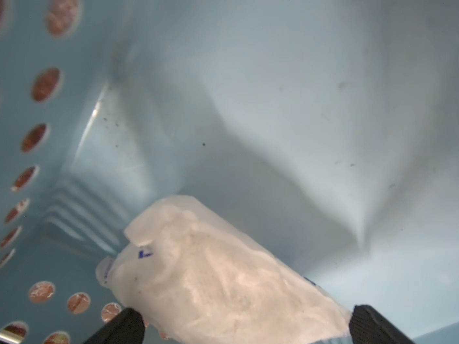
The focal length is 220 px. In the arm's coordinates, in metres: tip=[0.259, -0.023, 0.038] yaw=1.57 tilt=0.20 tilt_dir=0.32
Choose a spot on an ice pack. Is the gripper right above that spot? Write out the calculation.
Ice pack: pixel (222, 297)
Going straight down, the gripper lands at: (246, 317)
Gap right in the picture ≈ -0.010 m
Gap up in the picture ≈ 0.012 m
Picture right, in the arm's axes = (cos(yaw), sin(yaw)) = (cos(1.57), sin(1.57)) = (0.001, 1.000)
Picture up, in the arm's axes = (-sin(yaw), cos(yaw)) = (-1.000, 0.001)
Move = gap right × picture right + gap up × picture up = -0.010 × (0.001, 1.000) + 0.012 × (-1.000, 0.001) = (-0.012, -0.010) m
New position = tip + move = (0.259, -0.023) + (-0.012, -0.010) = (0.247, -0.033) m
Length of the move = √((-0.012)² + (-0.010)²) = 0.016 m
Lined up (within 0.02 m)? 0.016 < 0.02, so yes
